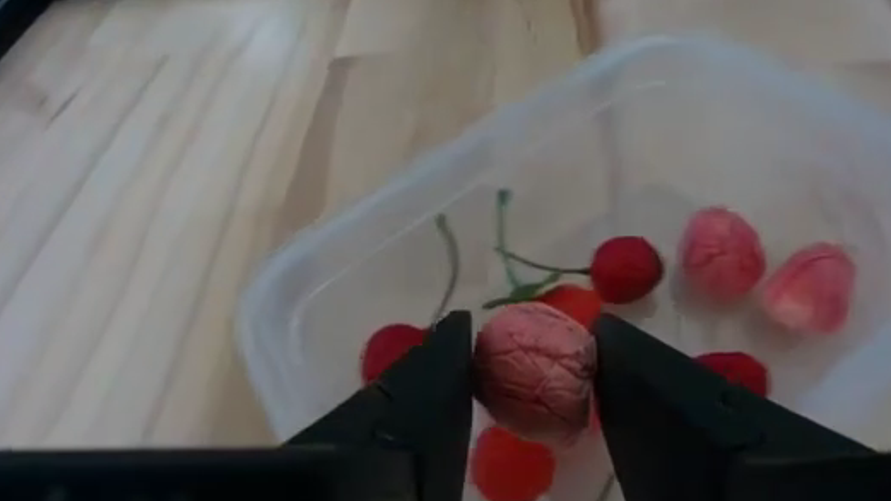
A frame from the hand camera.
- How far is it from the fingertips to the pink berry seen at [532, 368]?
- 1.5 cm
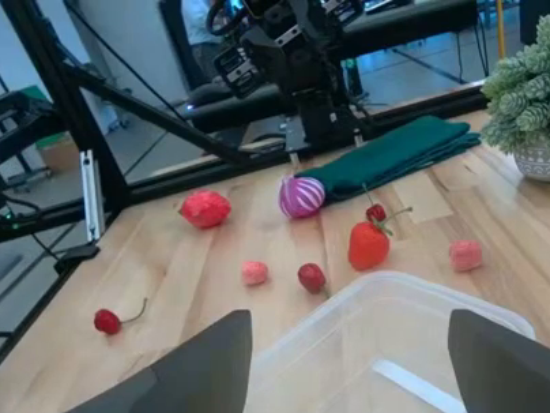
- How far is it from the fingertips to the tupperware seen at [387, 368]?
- 20.4 cm
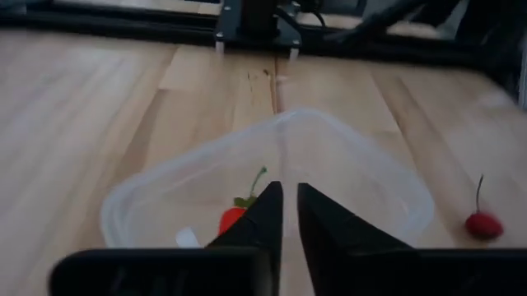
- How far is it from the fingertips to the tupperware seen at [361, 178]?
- 15.5 cm
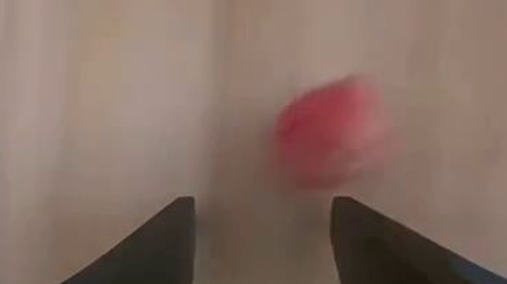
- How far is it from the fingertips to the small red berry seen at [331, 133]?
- 2.8 cm
